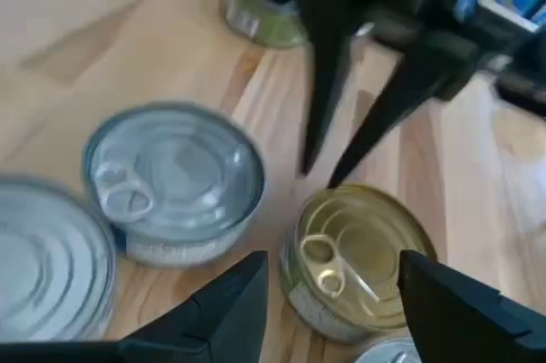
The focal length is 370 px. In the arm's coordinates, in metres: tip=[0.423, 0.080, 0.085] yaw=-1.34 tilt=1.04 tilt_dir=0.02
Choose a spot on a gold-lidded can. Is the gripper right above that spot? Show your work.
Gold-lidded can: at (359, 253)
Where the gripper would land: (262, 346)
Error right in the picture ≈ 0.040 m
Error up in the picture ≈ 0.043 m
Picture right, in the arm's axes = (cos(yaw), sin(yaw)) = (cos(-1.34), sin(-1.34)) = (0.229, -0.973)
Picture up, in the arm's axes = (-sin(yaw), cos(yaw)) = (0.973, 0.229)
Move = error right * picture right + error up * picture up = 0.040 * (0.229, -0.973) + 0.043 * (0.973, 0.229) = (0.051, -0.029) m
New position = tip + move = (0.423, 0.080) + (0.051, -0.029) = (0.474, 0.051) m
Distance to move = sqrt(0.051^2 + (-0.029)^2) = 0.059 m
Lined up (within 0.02 m)? 0.059 >= 0.02, so no
